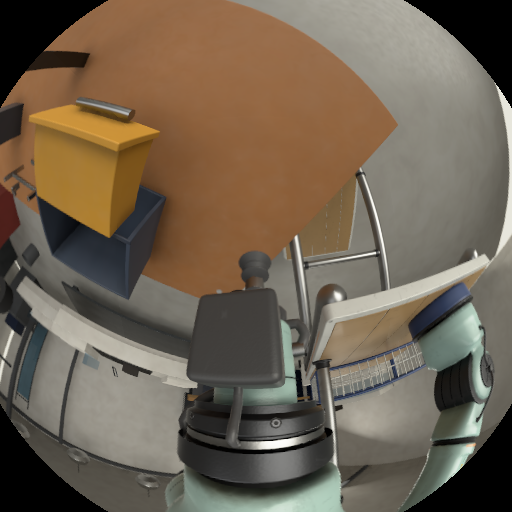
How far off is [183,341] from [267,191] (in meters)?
2.742

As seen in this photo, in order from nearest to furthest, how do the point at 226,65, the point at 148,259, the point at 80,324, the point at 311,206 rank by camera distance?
the point at 226,65
the point at 311,206
the point at 148,259
the point at 80,324

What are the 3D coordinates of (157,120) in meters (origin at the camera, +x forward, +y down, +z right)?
(0.216, -0.239, -0.174)

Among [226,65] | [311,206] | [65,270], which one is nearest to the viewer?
[226,65]

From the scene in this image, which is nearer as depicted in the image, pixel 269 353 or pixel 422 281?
pixel 269 353

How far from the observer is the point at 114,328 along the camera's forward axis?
238.5 centimetres

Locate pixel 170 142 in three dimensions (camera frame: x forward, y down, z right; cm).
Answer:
(24.9, -20.4, -15.4)

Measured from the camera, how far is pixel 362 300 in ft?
0.688

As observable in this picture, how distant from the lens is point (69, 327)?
4.471 ft

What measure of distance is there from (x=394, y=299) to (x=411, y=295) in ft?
0.111

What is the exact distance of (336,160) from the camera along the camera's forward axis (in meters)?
0.276

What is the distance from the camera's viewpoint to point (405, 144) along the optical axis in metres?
0.744

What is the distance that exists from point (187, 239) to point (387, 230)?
1.578m

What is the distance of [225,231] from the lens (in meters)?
0.389

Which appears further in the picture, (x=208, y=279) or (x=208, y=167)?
(x=208, y=279)

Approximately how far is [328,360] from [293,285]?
1.383m

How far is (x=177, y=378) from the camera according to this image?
2.023m

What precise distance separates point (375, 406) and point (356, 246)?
5.820 meters

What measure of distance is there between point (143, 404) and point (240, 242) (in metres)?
6.051

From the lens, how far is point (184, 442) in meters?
0.034

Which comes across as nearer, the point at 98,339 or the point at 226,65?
the point at 226,65

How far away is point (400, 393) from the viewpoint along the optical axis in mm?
2808

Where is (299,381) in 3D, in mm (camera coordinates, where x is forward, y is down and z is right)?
(4443, 3877, 1344)
